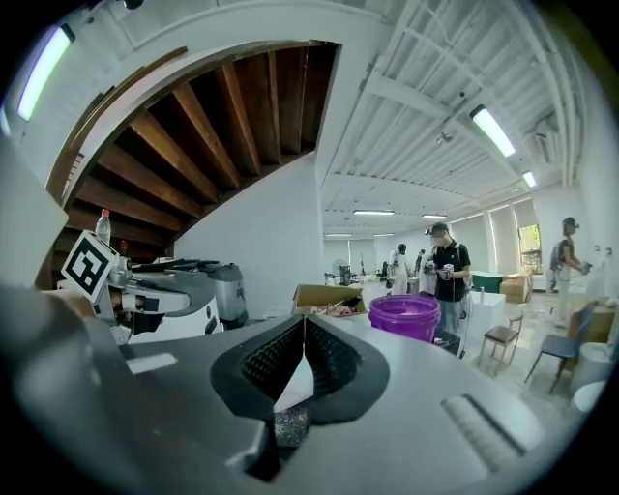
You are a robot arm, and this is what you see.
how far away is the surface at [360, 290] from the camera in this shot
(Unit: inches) 44.9 inches.
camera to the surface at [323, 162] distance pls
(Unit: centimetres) 177.2 centimetres.
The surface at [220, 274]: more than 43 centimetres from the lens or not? Yep.
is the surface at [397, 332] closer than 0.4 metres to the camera Yep.
